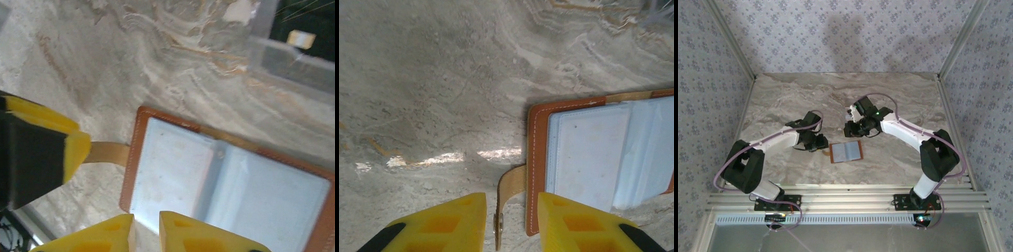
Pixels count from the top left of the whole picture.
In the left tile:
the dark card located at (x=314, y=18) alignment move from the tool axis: Right: 8.0 centimetres and up: 6.9 centimetres
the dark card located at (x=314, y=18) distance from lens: 11.8 centimetres
